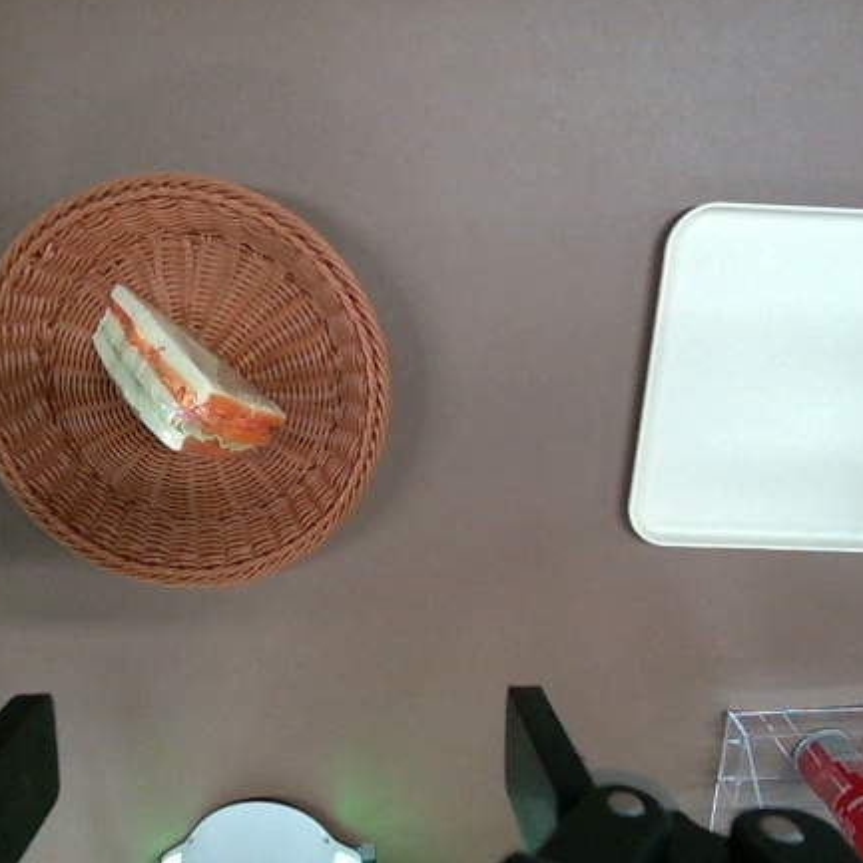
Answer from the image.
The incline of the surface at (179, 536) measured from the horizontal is 45°.
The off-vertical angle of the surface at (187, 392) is 49°.
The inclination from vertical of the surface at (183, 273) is 84°.
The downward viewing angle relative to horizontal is 75°.
